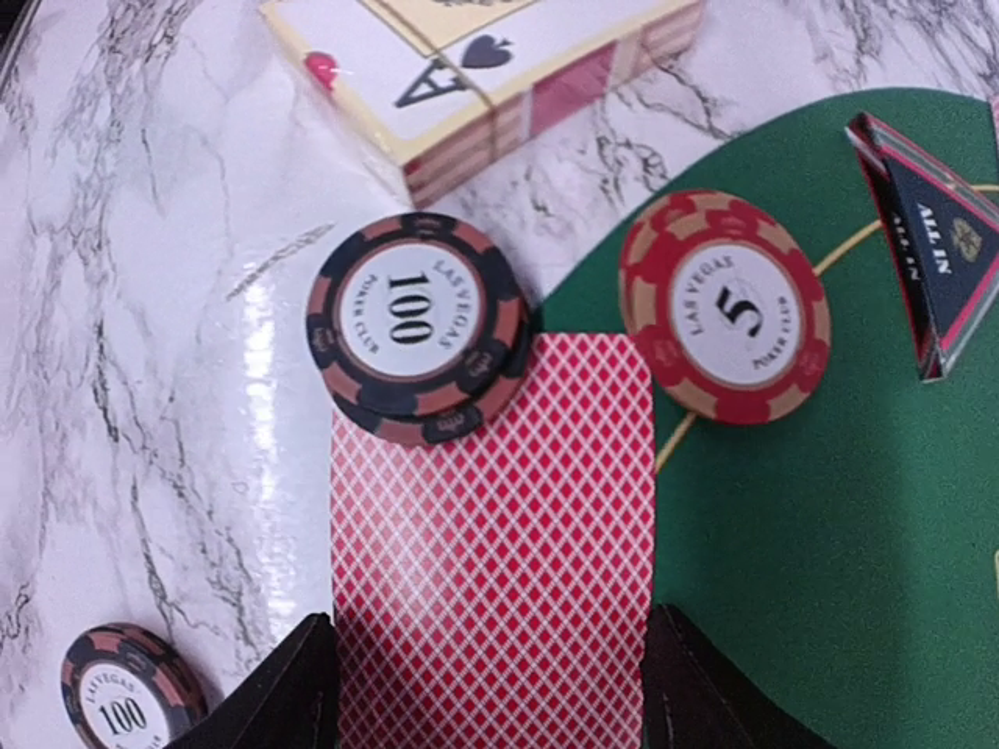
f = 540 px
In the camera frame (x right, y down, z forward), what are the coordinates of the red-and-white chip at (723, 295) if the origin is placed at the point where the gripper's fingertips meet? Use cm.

(4.1, -6.5, -0.5)

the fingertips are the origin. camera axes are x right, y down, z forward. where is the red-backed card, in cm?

(0.0, -1.9, 0.1)

